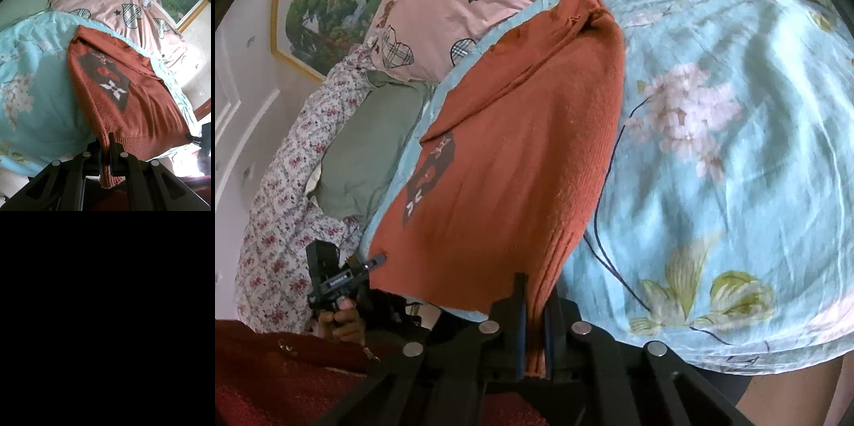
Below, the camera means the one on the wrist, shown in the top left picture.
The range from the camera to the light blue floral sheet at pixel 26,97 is 0.10 m.
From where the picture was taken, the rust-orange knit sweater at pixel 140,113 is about 0.21 m away.
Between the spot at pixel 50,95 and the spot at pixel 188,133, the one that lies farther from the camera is the spot at pixel 188,133.
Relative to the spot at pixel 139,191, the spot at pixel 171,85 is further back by 0.59 m.
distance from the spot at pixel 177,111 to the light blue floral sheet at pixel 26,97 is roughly 0.46 m
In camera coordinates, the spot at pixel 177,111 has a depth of 0.33 m.
